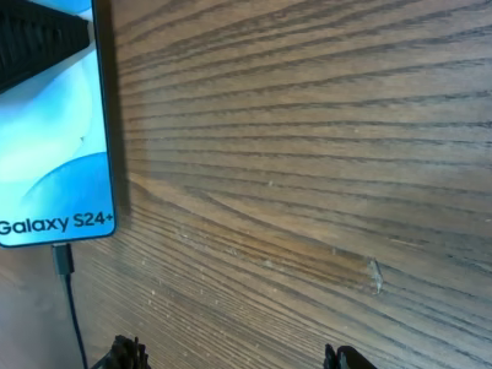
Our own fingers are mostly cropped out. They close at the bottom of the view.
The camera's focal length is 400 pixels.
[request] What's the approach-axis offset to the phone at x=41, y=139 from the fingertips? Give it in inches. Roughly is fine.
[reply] Roughly 6 inches.
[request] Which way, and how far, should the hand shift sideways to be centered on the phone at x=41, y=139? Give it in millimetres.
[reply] Maybe 124 millimetres to the left.
